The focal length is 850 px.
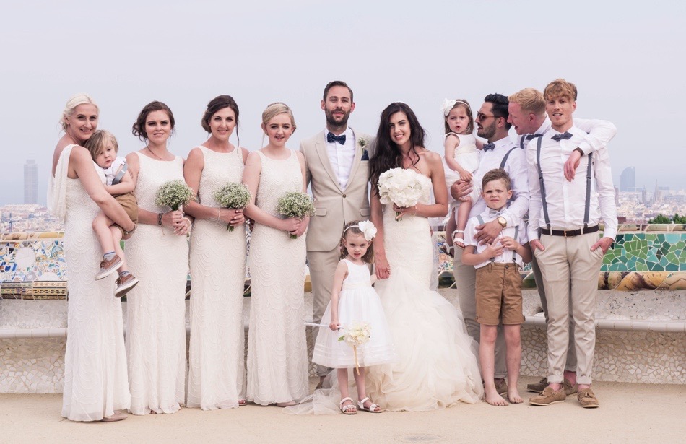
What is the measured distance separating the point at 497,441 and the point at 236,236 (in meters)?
2.77

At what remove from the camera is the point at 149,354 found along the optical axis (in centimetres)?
695

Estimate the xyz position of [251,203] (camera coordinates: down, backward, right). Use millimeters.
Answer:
(-158, -7160, -767)

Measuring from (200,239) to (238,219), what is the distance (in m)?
0.40

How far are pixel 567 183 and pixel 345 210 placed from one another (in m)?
1.88

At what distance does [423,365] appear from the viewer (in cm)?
691

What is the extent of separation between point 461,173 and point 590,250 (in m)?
1.32

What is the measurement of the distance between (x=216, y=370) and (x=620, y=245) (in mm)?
4928

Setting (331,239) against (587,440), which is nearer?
(587,440)

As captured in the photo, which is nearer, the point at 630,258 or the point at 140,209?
the point at 140,209

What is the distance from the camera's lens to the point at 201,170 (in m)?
7.16

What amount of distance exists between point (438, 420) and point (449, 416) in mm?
169

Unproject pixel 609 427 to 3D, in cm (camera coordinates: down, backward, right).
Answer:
(154, -637, 199)

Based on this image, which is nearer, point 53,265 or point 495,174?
point 495,174

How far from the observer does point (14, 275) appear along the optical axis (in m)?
9.49

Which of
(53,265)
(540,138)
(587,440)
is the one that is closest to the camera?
(587,440)

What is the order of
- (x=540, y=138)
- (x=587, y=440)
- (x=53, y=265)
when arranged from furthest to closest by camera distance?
(x=53, y=265) → (x=540, y=138) → (x=587, y=440)

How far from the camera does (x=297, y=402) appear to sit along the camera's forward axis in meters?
7.33

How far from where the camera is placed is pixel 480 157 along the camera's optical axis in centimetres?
767

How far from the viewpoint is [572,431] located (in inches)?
244

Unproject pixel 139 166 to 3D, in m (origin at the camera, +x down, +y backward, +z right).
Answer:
(-0.45, -6.97, -1.67)

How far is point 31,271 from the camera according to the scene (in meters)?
9.47

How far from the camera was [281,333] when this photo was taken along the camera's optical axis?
730 centimetres
